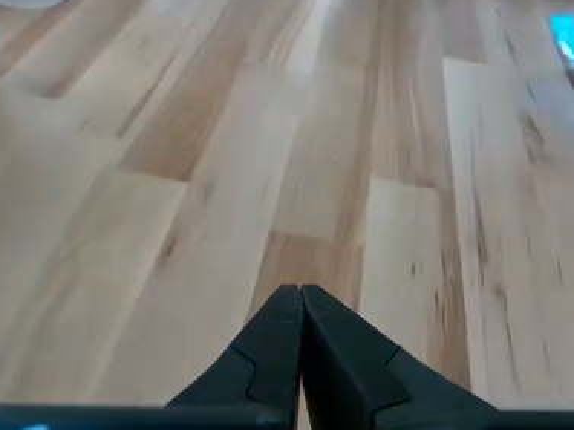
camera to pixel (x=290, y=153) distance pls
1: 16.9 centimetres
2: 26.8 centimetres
2: 26.8 centimetres
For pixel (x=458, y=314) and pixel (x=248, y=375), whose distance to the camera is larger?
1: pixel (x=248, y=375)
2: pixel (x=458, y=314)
2: pixel (x=458, y=314)
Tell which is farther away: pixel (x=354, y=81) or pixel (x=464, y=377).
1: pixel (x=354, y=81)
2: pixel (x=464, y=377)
1: pixel (x=354, y=81)
